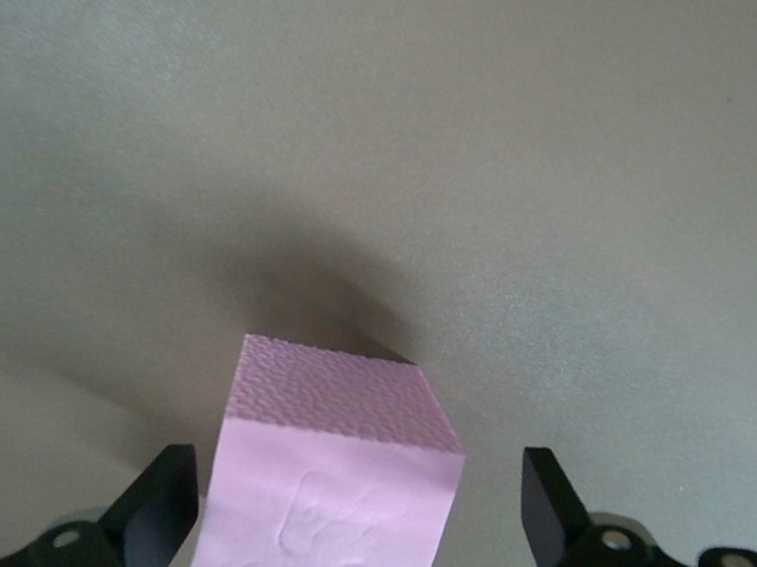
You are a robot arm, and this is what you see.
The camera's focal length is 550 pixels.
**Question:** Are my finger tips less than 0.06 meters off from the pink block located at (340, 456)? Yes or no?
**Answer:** yes

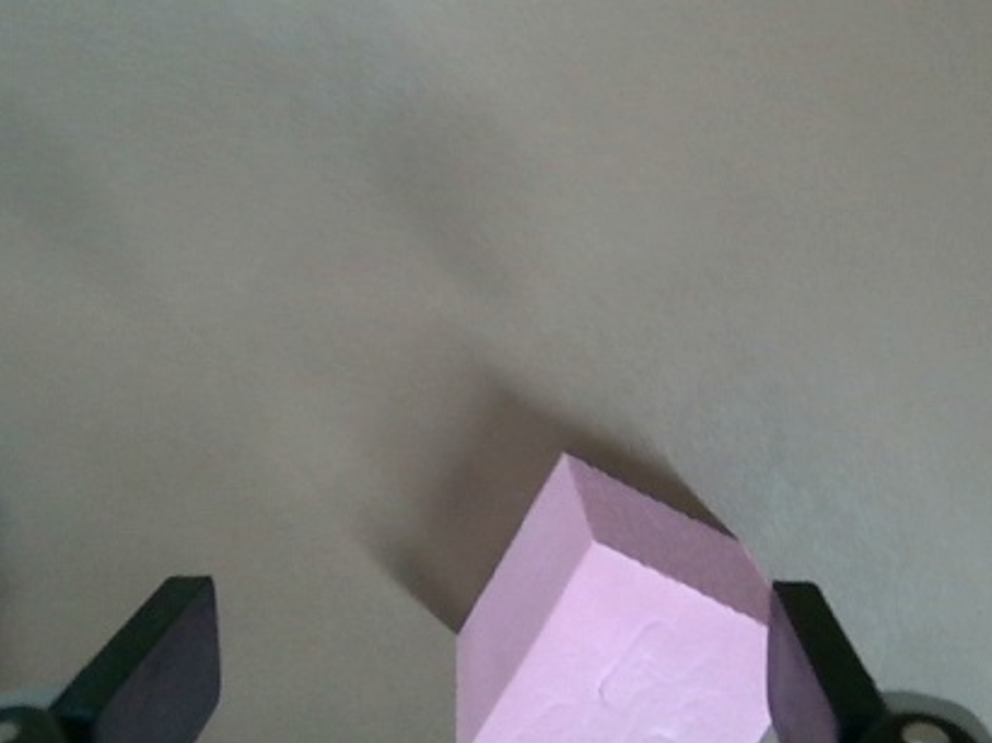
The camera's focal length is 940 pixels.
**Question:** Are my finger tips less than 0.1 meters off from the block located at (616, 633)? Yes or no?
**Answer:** yes

